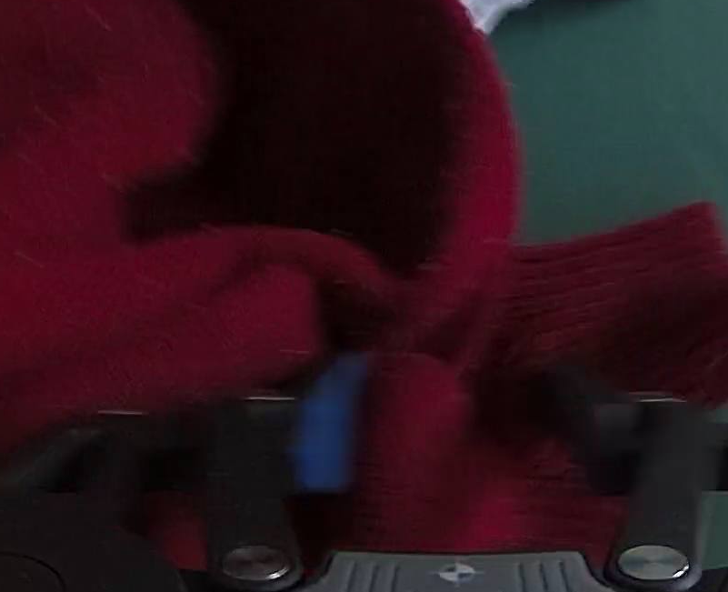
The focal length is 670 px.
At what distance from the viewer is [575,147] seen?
0.201 metres

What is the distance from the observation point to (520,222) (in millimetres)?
195

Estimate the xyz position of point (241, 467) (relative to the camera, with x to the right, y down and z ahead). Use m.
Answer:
(-0.015, 0.021, 0.080)

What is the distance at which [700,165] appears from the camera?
0.622 ft

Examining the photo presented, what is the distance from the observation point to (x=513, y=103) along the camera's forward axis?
0.213 metres

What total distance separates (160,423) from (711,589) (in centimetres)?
7.2

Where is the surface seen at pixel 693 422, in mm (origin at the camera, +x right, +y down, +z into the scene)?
(44, 18, 85)

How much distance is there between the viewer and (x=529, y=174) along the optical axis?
0.201 m

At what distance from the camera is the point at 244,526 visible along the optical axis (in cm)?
6.8

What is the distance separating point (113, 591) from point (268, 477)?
0.025 metres

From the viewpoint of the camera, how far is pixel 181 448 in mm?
88

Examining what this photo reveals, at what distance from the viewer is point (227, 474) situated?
78mm

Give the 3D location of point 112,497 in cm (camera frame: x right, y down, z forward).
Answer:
(-2.9, 2.4, 7.3)

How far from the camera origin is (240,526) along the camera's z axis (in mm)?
68
